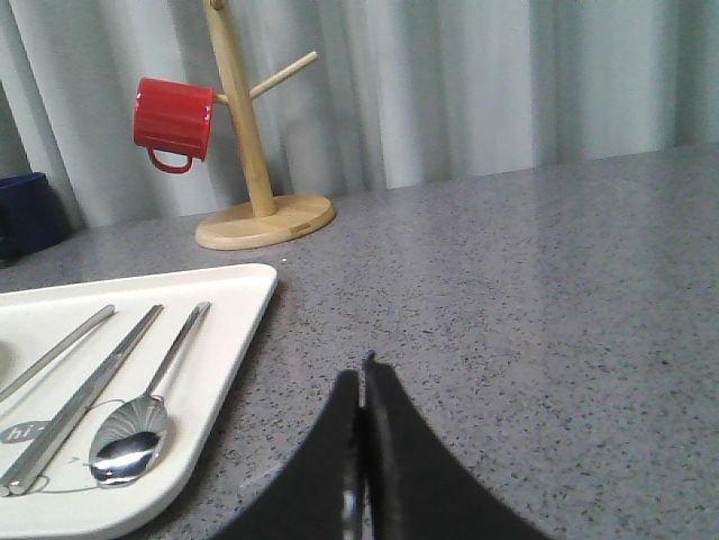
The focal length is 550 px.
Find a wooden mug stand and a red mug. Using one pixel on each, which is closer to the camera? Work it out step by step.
Wooden mug stand: at (267, 219), depth ≈ 56.9 cm
Red mug: at (173, 111), depth ≈ 50.4 cm
Compare the depths: 50.4 < 56.9
Closer to the camera: red mug
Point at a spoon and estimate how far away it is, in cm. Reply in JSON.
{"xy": [126, 447], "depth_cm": 26.4}
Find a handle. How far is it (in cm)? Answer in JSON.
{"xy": [158, 163], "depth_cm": 55.0}
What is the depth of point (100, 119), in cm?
67.2
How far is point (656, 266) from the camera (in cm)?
37.6
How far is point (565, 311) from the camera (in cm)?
33.8
